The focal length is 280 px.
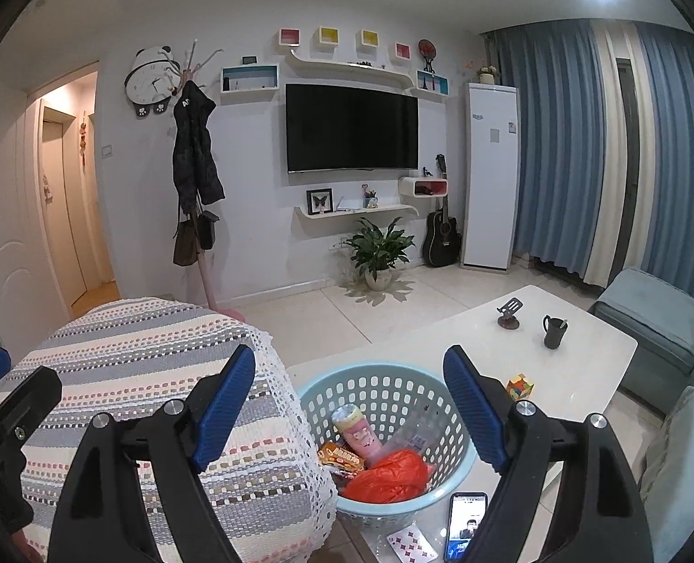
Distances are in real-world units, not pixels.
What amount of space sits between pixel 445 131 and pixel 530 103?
944 mm

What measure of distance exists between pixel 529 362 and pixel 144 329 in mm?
1015

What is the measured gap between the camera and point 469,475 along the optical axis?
452mm

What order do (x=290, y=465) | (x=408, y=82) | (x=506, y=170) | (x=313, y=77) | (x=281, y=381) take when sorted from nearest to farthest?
(x=290, y=465), (x=281, y=381), (x=313, y=77), (x=408, y=82), (x=506, y=170)

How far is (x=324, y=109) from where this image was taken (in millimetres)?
1674

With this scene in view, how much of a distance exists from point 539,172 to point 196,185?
2.731 meters

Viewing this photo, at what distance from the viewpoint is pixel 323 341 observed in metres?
1.597

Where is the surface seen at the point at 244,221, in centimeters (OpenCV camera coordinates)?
(-68.7, -40.1, 179.0)

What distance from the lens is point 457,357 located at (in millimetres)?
100

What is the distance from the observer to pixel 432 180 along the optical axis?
2.171m

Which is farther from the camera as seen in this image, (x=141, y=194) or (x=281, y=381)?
(x=141, y=194)

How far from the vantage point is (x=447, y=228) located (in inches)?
96.98

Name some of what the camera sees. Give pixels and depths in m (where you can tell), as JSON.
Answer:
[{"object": "white bench", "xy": [583, 347], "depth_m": 0.751}, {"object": "black mug", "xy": [553, 330], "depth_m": 0.769}, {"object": "playing card", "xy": [409, 547]}, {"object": "colour cube", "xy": [519, 386], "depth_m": 0.606}, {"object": "small stand", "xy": [509, 314], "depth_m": 0.929}, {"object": "light blue basket", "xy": [463, 457], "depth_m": 0.281}]

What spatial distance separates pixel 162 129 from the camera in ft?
4.326

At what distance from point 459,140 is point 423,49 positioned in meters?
0.947

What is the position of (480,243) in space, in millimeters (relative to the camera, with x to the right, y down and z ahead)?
(1207, -348, 2364)

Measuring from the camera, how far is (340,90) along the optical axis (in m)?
1.654

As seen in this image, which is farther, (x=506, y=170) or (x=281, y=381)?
(x=506, y=170)
